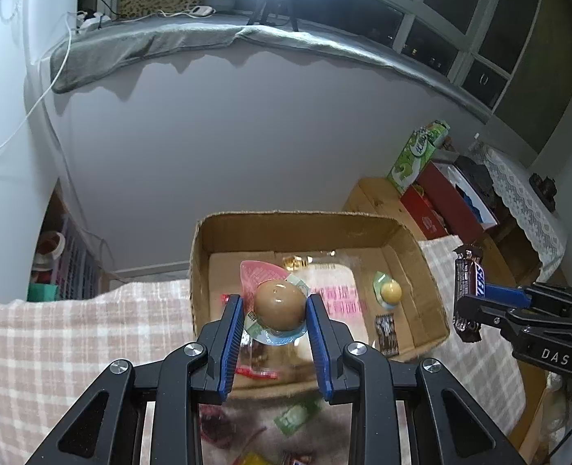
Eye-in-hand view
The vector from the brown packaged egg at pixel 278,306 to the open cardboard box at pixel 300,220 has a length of 6.9 inches.
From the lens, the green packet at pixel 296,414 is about 7.7 inches away.
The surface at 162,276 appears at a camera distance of 37.4 inches.
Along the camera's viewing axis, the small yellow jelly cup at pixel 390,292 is 11.3 inches out.
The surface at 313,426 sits 7.6 inches from the camera.
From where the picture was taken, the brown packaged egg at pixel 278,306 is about 4.4 inches away.
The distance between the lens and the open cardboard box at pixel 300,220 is 11.0 inches.
